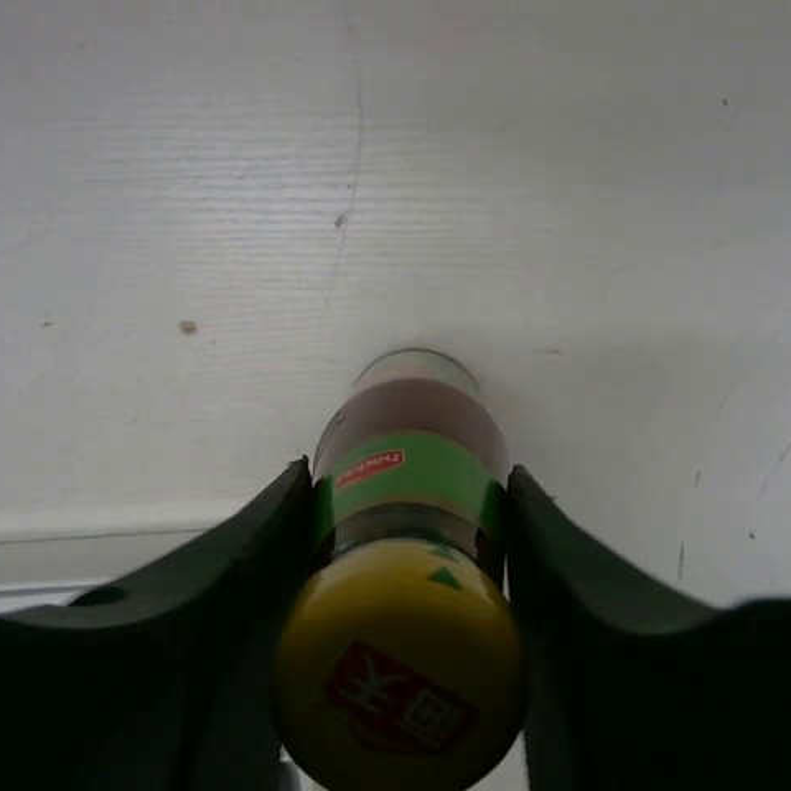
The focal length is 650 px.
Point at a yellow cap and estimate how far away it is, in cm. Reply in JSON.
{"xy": [397, 655], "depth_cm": 8.2}
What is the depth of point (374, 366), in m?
0.243
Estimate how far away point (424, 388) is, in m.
0.149
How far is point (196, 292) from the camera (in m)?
0.252
